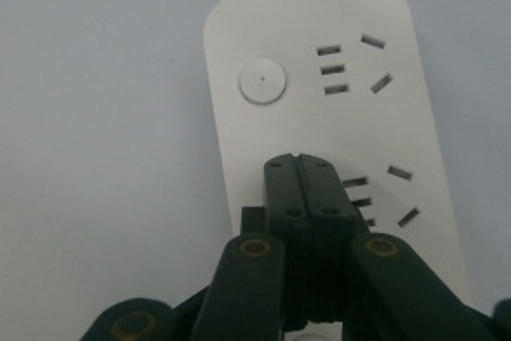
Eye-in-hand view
camera frame is x forward, y left, z up. where is the round button, in cm? (11.5, -0.2, 2.4)
where is the white power strip relative to the camera? answer as x, y, z in cm, using x forward, y left, z up. (11.6, -1.5, 3.2)
